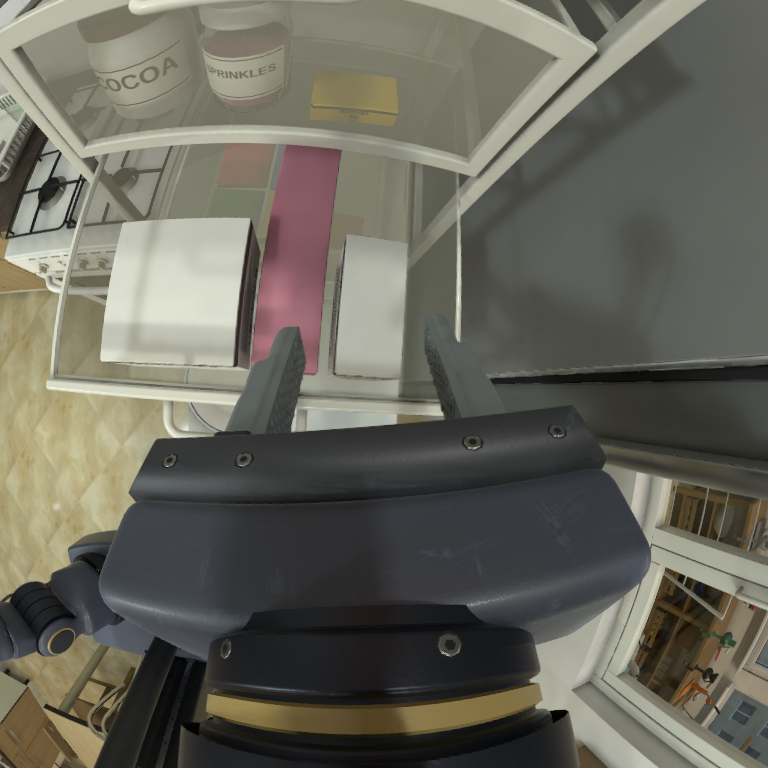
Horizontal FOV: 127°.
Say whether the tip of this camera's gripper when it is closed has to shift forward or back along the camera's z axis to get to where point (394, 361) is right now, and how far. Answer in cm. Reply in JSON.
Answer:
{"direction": "forward", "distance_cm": 7.1}

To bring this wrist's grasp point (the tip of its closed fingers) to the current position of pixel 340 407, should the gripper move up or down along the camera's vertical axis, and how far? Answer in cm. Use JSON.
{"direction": "down", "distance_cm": 3.4}

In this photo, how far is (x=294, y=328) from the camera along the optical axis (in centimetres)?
15.4

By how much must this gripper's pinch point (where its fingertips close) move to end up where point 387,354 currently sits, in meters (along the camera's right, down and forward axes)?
(0.012, 0.002, 0.070)

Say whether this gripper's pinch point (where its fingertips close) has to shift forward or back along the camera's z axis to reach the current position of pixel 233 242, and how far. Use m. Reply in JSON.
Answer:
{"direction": "forward", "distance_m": 0.055}

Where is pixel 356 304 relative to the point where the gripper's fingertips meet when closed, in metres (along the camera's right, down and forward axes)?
(-0.009, -0.032, 0.065)

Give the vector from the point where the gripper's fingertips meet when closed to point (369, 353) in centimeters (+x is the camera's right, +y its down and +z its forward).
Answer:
(0.0, 0.1, 6.7)

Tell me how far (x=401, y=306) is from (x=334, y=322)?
5.7 cm

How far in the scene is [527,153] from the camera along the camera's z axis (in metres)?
0.27

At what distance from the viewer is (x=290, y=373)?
132 mm

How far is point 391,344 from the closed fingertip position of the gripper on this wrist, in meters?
0.07

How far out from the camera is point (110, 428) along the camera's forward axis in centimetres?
129.2

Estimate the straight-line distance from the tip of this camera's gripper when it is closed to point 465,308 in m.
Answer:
0.29

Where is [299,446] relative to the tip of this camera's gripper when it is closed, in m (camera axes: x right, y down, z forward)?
(-0.009, 0.036, -0.087)

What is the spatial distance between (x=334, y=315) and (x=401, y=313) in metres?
0.06

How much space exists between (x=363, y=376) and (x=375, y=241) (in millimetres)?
96

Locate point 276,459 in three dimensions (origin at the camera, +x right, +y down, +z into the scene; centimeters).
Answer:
(-2.3, 1.6, 7.2)

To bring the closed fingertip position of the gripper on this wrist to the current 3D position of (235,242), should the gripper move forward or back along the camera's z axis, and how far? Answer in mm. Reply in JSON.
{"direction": "forward", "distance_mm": 56}

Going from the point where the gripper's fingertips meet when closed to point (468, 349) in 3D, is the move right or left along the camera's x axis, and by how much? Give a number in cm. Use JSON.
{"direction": "right", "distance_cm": 4.2}

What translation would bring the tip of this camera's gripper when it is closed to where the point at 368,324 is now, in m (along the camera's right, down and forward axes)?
(-0.001, -0.018, 0.067)
